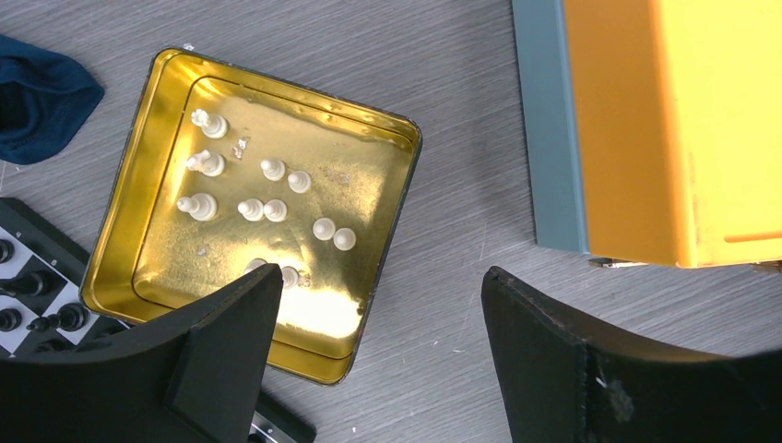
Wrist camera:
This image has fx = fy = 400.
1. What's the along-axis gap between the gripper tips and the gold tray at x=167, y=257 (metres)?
0.09 m
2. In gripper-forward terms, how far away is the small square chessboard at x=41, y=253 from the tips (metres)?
0.08 m
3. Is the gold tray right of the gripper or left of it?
Left
